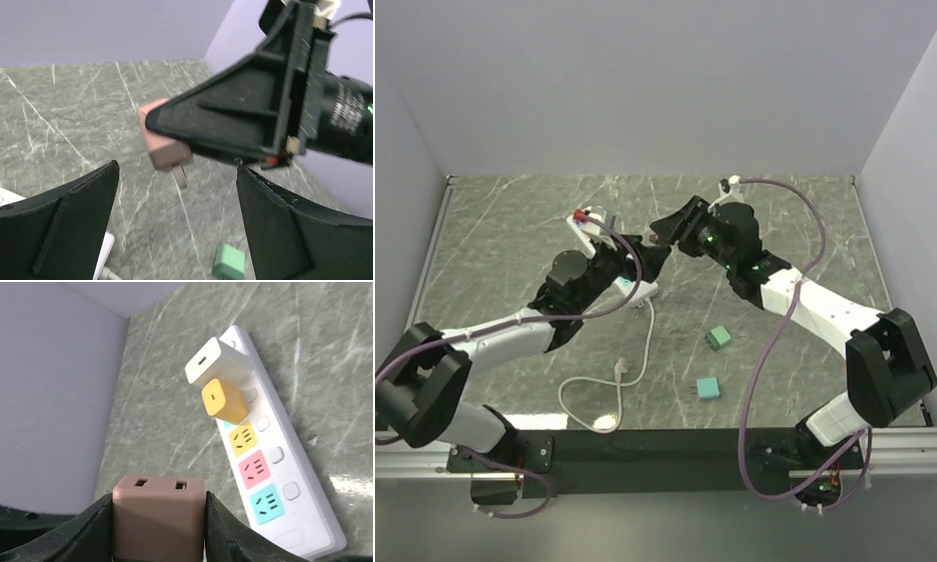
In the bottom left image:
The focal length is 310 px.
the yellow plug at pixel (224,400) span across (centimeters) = 5.9
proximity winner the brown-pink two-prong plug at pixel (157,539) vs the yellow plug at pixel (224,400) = brown-pink two-prong plug
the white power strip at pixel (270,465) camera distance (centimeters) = 32.3
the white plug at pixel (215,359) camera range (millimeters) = 336
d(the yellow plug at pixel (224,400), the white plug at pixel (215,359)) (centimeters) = 4.6
